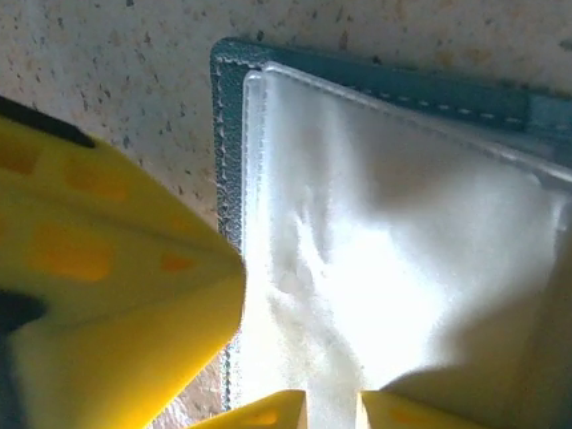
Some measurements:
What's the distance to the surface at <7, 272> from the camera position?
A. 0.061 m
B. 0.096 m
A.
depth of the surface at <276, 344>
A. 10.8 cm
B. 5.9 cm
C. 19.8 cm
A.
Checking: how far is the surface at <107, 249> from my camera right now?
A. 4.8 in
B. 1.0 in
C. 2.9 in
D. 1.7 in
C.
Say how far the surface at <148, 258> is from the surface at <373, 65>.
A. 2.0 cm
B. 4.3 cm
B.
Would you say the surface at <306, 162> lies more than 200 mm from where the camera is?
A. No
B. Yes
A.
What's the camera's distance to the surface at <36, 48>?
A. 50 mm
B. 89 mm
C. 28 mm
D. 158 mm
D.
